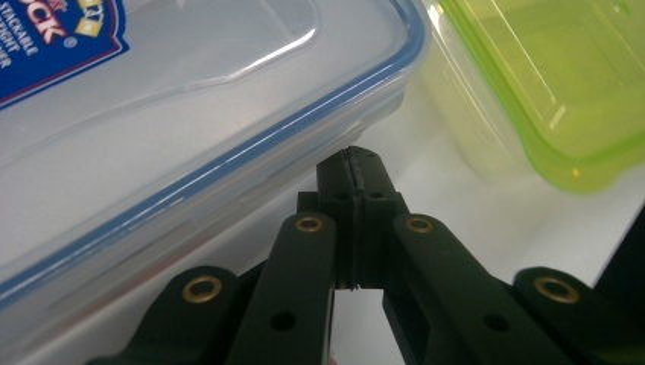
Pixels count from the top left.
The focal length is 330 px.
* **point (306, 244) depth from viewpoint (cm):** 7
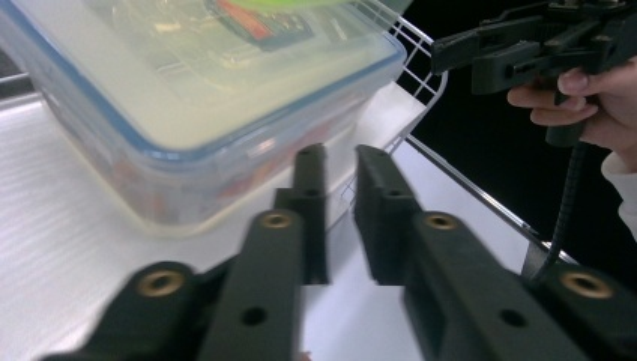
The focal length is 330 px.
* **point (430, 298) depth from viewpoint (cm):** 7
